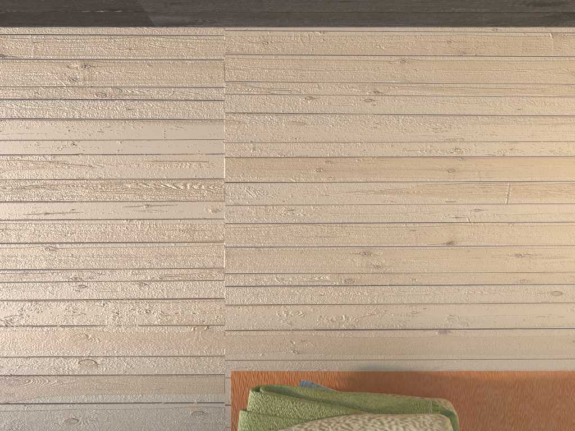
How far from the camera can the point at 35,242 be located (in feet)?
2.99

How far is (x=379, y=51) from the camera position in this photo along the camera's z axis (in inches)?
35.9

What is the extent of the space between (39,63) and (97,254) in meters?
0.37

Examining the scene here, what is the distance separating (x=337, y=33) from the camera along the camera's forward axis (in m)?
0.91

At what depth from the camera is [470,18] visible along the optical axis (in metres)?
0.87

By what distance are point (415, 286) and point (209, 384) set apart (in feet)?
1.37

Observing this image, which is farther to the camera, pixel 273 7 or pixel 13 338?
pixel 13 338

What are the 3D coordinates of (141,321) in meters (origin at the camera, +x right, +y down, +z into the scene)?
(-0.27, 0.19, 0.91)

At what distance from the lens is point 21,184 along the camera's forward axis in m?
0.91

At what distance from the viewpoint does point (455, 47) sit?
911 millimetres

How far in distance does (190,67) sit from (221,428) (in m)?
0.66

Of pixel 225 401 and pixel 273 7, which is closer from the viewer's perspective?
pixel 273 7

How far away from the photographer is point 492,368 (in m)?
0.91

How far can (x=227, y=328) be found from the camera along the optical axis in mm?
910

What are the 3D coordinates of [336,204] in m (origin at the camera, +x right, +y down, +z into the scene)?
(0.09, -0.02, 0.91)

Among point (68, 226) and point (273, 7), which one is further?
point (68, 226)

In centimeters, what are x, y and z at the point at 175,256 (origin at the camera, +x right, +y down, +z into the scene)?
(-21, 7, 91)

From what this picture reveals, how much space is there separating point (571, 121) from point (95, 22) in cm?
88

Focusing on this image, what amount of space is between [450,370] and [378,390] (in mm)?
138

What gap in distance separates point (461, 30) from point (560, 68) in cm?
19

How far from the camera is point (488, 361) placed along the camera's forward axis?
2.99 feet
